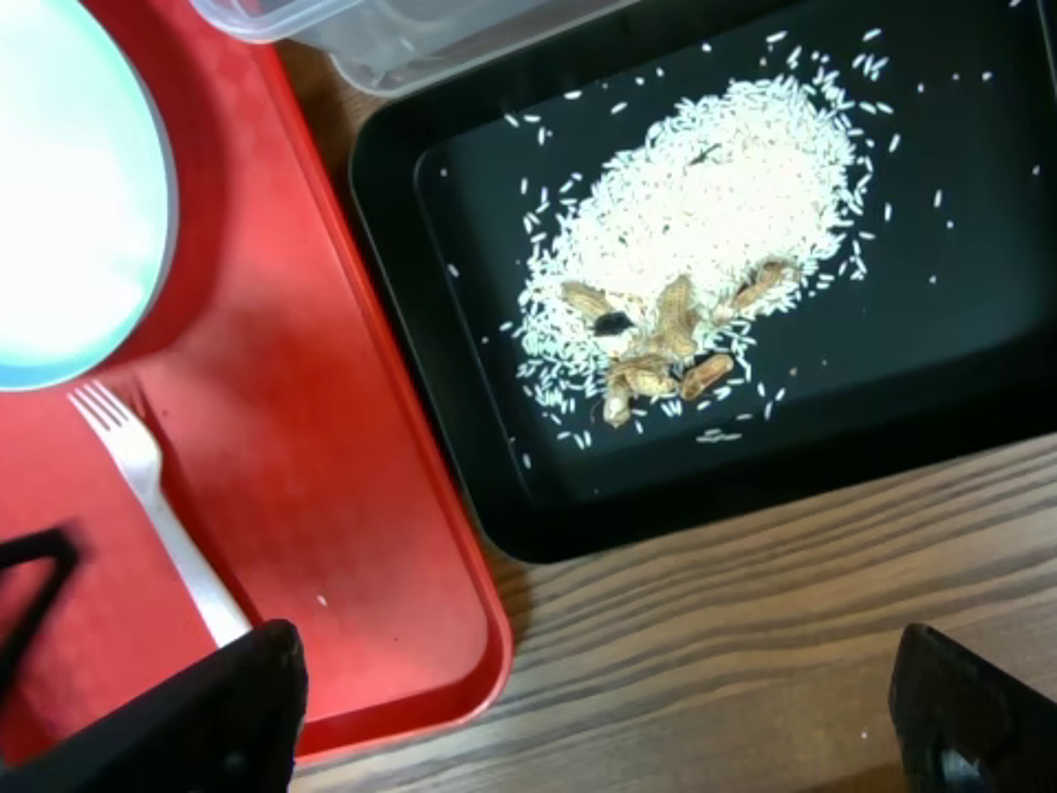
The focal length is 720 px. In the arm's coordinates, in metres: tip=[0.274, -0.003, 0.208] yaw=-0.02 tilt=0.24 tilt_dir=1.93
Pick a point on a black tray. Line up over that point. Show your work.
Black tray: at (928, 371)
Spot straight below the gripper: (644, 375)
Error right in the image ≈ 0.116 m
Error up in the image ≈ 0.003 m
Image right, in the arm's axes = (cos(yaw), sin(yaw)) = (cos(-0.02), sin(-0.02)) = (1.000, -0.020)
Image up, in the arm's axes = (-sin(yaw), cos(yaw)) = (0.020, 1.000)
Move = error right × image right + error up × image up = 0.116 × (1.000, -0.020) + 0.003 × (0.020, 1.000) = (0.116, 0.001) m
New position = tip + move = (0.274, -0.003) + (0.116, 0.001) = (0.390, -0.002) m
Distance to move = √(0.116² + 0.001²) = 0.116 m
Already lined up (within 0.02 m)? 0.116 ≥ 0.02, so no
